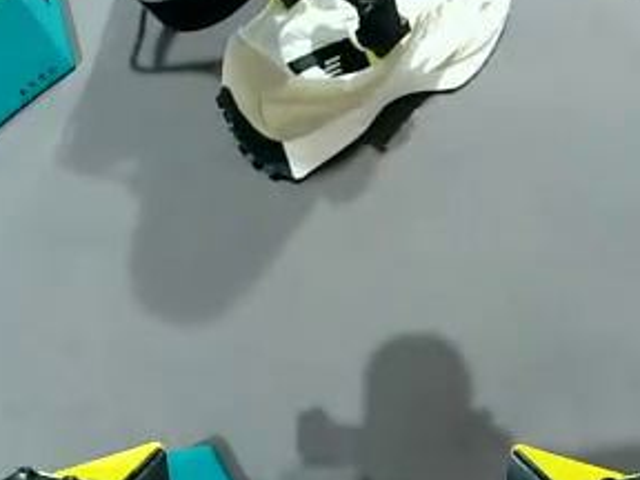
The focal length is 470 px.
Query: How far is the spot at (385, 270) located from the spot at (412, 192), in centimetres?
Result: 6.4 cm
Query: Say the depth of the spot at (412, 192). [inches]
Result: 13.7 in
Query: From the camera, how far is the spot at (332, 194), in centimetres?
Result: 35.4 cm
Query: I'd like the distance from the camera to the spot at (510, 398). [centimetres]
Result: 28.8 cm
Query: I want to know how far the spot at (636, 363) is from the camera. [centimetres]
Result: 28.2 cm
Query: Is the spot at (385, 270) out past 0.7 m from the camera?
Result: No
